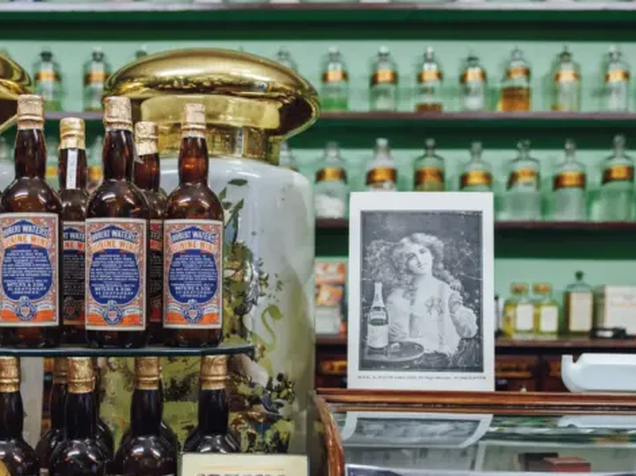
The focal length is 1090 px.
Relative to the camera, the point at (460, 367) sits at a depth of 148cm.
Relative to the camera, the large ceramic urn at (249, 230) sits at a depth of 150cm.
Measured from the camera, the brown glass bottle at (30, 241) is 126cm away.
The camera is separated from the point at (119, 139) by 128cm.
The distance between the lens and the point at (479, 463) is 121cm.
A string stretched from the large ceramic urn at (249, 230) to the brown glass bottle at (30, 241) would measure 36cm.
